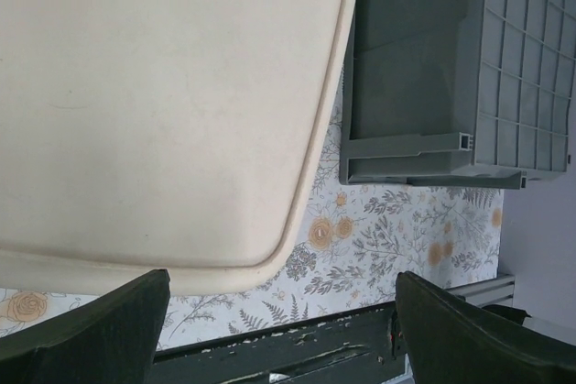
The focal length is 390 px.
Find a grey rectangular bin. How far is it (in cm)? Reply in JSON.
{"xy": [460, 64], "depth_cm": 39.7}
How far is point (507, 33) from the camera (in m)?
0.414
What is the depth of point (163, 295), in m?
0.141
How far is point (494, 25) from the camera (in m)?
0.395
